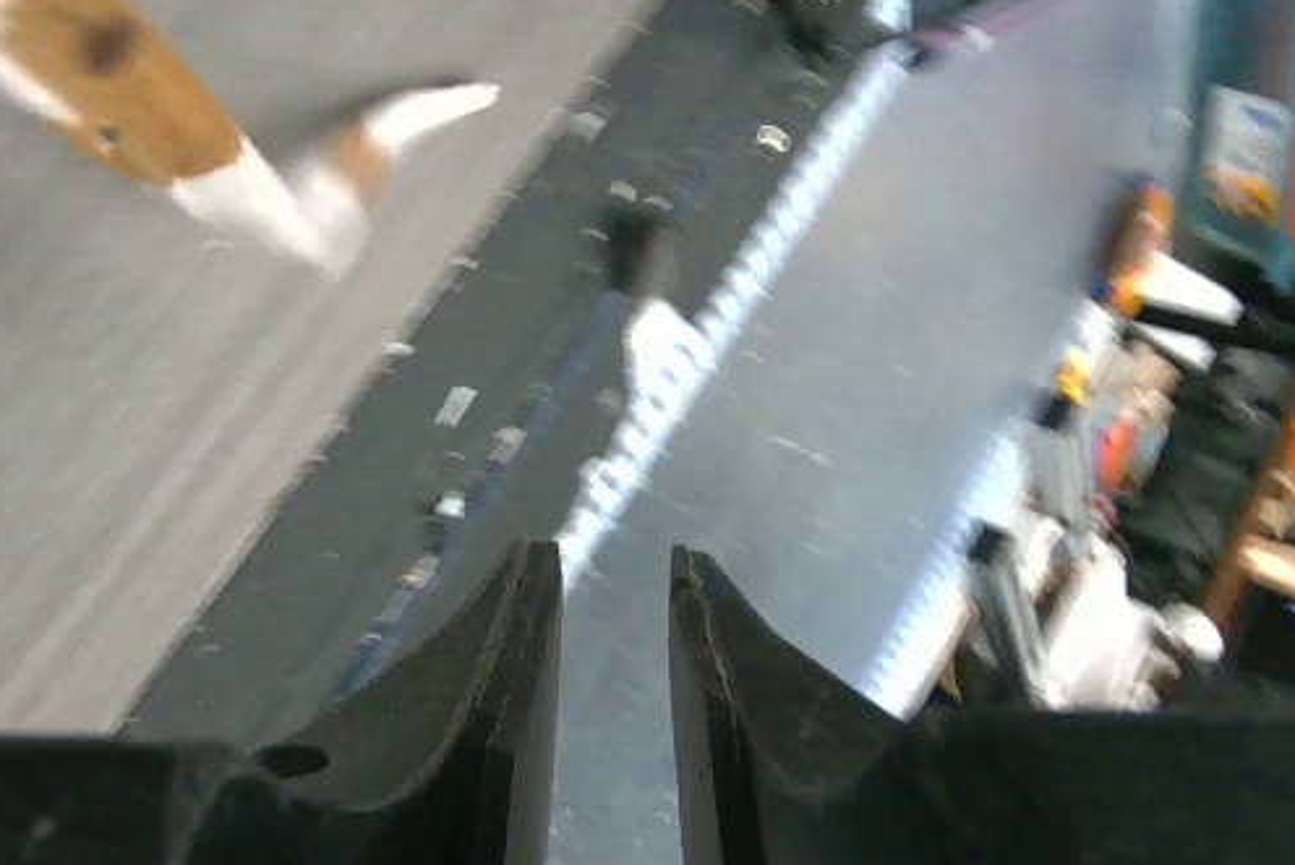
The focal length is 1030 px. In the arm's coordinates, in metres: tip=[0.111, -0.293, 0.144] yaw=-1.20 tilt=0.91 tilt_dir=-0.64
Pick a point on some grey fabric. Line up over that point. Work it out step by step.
Grey fabric: pixel (66, 390)
Spot straight below the gripper: (178, 341)
Error right in the image ≈ -0.026 m
Error up in the image ≈ -0.004 m
Image right, in the arm's axes = (cos(yaw), sin(yaw)) = (cos(-1.20), sin(-1.20)) = (0.362, -0.932)
Image up, in the arm's axes = (-sin(yaw), cos(yaw)) = (0.932, 0.362)
Move = error right × image right + error up × image up = -0.026 × (0.362, -0.932) + (-0.004) × (0.932, 0.362) = (-0.013, 0.023) m
Target = tip + move = (0.111, -0.293) + (-0.013, 0.023) = (0.098, -0.270) m
Distance to move = √((-0.013)² + 0.023²) = 0.026 m
Lined up to begin with (within 0.02 m)? 0.026 ≥ 0.02, so no
